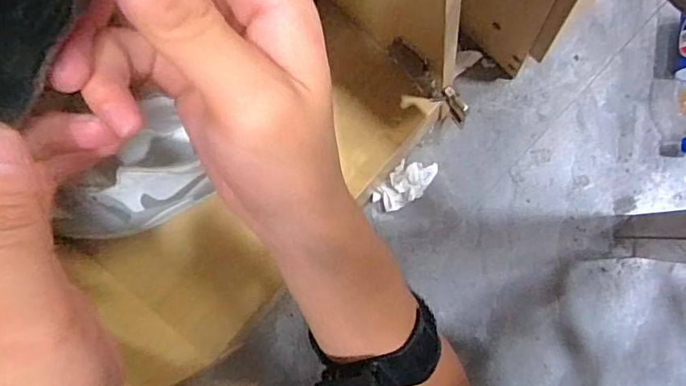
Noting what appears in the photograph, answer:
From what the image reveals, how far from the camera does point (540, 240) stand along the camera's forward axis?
61.4 centimetres

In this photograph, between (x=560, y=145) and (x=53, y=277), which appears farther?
(x=560, y=145)

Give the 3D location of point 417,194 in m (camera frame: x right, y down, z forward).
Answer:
(0.098, 0.003, 0.648)

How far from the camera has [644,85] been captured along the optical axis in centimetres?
60.8

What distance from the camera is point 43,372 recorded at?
0.546 feet

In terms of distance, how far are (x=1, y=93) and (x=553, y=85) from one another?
0.599 meters

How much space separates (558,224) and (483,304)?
14.0 centimetres

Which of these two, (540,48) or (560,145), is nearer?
(540,48)

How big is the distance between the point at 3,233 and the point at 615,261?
2.036ft

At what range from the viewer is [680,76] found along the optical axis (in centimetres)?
58.5

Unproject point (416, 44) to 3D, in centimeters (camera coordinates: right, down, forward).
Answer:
(6.9, -13.0, 46.7)

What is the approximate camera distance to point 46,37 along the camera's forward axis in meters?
0.170

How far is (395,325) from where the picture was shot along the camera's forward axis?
270 mm

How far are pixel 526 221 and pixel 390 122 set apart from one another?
21.6 centimetres

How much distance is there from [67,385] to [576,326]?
1.914 ft

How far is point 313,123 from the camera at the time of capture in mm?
183

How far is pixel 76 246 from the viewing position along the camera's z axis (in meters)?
0.618

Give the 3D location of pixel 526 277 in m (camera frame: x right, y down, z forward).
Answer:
(0.235, 0.106, 0.615)

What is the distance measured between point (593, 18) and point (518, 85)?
12.2 cm

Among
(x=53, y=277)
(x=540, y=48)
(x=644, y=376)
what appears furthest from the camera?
(x=644, y=376)

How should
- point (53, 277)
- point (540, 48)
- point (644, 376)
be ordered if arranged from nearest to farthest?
point (53, 277), point (540, 48), point (644, 376)

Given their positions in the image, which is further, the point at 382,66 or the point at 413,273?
the point at 413,273

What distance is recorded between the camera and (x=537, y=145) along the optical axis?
63.0 centimetres
